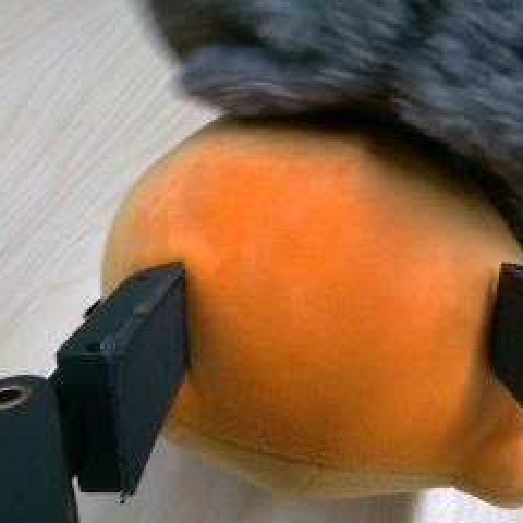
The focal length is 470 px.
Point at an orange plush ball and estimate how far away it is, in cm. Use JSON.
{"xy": [341, 247], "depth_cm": 8.6}
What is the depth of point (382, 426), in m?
0.10
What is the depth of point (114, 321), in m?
0.07
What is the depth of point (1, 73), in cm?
34.4
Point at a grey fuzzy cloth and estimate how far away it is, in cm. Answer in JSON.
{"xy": [487, 70], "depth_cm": 9.2}
